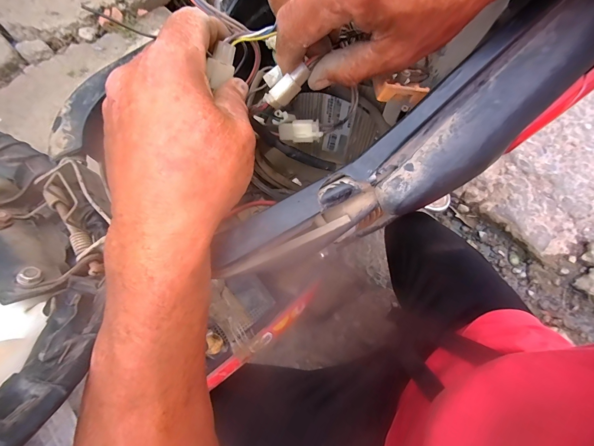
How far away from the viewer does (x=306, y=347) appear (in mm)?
793

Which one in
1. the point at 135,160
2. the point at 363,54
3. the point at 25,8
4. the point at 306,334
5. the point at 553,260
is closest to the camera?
the point at 135,160

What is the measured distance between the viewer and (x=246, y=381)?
47.2cm

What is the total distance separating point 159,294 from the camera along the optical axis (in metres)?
0.140

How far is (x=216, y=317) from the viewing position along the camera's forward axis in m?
0.463

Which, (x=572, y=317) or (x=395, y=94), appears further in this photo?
(x=572, y=317)

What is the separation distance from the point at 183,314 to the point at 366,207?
0.147 m

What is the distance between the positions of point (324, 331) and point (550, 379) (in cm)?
62.5

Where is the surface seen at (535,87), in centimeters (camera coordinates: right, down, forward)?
(15.3, -8.7, 19.0)

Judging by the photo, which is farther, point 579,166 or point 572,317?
point 579,166

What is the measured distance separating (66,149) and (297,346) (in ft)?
2.334

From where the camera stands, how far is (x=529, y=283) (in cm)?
89.5

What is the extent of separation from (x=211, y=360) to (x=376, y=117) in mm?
406

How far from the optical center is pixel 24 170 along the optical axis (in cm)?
21.9

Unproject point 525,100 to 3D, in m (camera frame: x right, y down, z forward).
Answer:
(0.147, -0.079, 0.192)

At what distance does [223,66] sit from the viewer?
201mm

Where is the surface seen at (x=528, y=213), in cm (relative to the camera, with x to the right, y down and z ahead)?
(71.9, -2.9, 92.5)

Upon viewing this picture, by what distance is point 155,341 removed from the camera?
143mm

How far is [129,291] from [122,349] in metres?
0.027

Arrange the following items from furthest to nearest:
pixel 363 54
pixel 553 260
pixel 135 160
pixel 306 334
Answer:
1. pixel 553 260
2. pixel 306 334
3. pixel 363 54
4. pixel 135 160

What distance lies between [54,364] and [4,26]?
1598 mm

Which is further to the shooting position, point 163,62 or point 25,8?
point 25,8

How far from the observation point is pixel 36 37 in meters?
1.101
